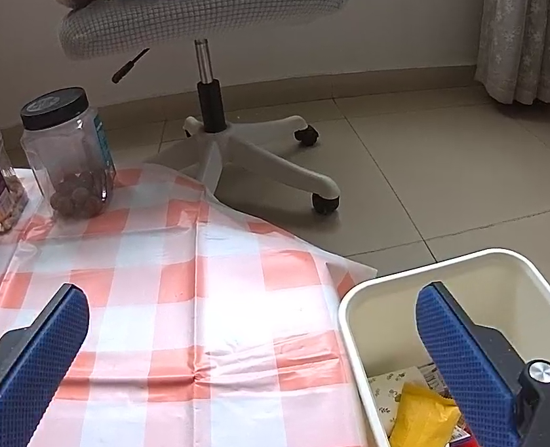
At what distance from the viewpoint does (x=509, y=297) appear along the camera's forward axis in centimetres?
40.3

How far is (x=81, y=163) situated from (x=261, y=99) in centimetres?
98.0

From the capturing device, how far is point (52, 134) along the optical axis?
16.96 inches

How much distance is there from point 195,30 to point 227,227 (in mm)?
275

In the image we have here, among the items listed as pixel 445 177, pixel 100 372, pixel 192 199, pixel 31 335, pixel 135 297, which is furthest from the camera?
pixel 445 177

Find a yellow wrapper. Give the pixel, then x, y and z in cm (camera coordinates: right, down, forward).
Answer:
(421, 429), at (15.7, 22.5, 37.5)

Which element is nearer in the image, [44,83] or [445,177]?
[445,177]

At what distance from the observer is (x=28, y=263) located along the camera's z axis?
439 mm

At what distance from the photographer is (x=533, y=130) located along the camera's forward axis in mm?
1124

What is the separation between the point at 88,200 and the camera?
504 millimetres

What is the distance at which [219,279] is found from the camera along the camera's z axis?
40.9 centimetres

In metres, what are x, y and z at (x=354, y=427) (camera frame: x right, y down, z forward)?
(0.062, 0.158, 0.281)

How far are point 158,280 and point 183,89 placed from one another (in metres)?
1.047

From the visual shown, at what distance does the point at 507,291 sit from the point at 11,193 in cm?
66.6

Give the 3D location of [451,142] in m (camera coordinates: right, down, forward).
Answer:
(0.522, -0.225, 1.091)

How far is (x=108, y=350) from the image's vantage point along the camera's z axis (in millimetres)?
346

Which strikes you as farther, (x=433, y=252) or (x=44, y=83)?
(x=44, y=83)

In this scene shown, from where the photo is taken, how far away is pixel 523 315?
1.256ft
